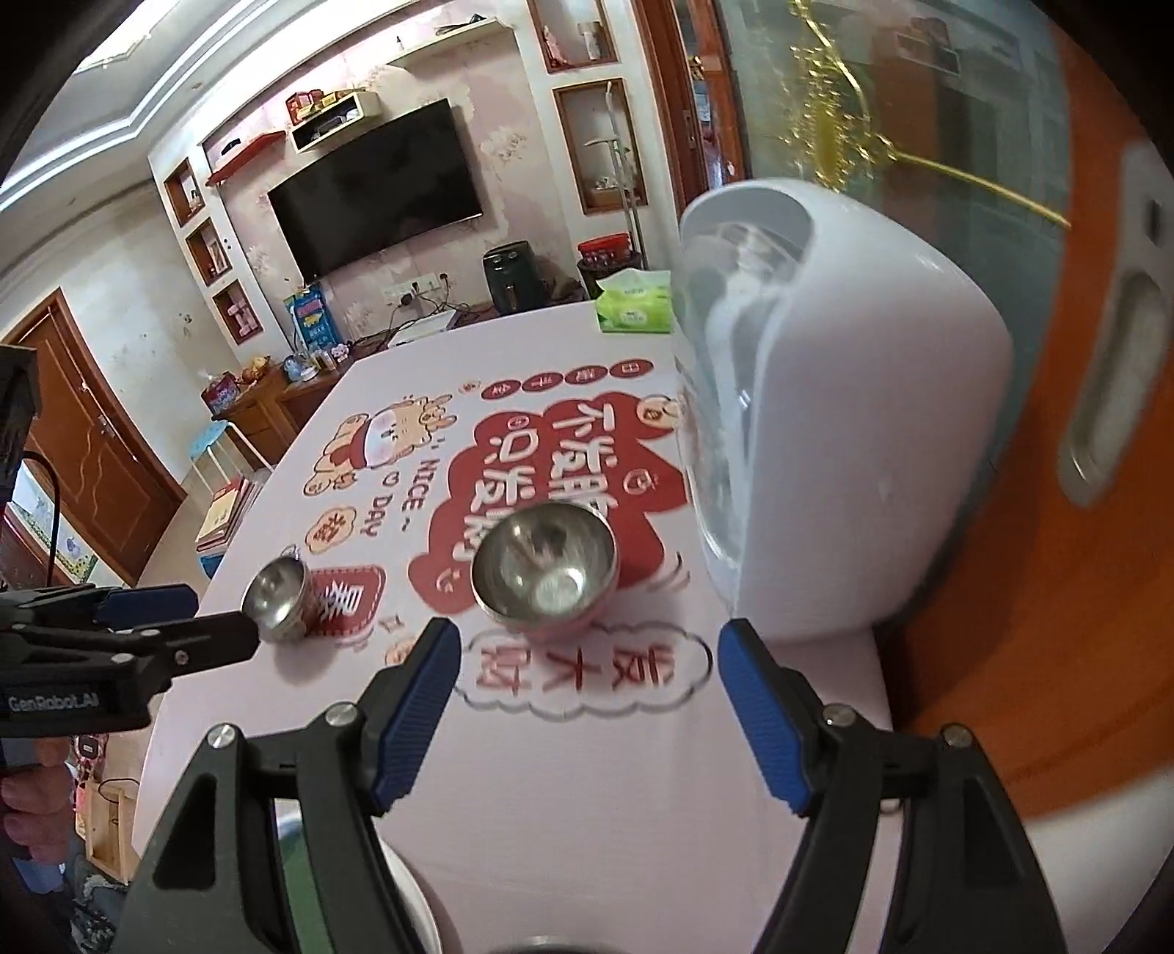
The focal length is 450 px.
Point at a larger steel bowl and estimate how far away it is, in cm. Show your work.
Position in the image: (547, 574)
Opposite edges: (471, 579), (617, 552)
Size in the image = sqrt((617 - 471)^2 + (579 - 552)^2) = 148 px
Real size ≈ 12.1 cm
Distance from the camera = focal length * real size / size in the image = 450 * 12.1 / 148 = 36.8 cm
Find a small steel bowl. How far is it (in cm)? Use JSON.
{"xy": [277, 594], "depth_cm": 42.6}
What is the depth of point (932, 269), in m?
0.12
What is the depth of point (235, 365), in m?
2.16
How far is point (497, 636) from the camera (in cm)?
38.4
